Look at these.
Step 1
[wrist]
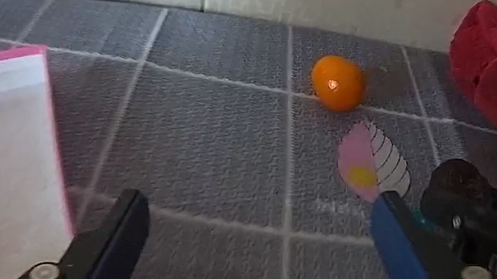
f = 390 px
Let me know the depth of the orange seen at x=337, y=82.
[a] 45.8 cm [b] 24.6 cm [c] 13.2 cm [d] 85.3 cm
[b]
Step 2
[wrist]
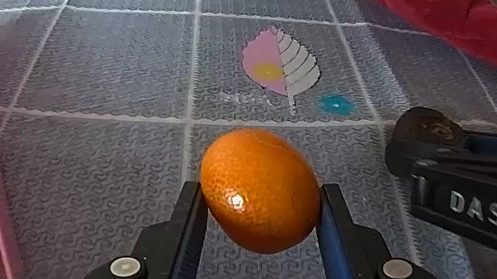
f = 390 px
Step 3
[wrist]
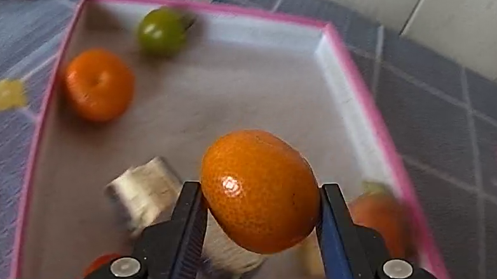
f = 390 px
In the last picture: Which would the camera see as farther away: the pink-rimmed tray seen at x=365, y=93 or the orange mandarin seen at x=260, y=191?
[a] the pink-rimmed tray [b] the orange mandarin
[a]
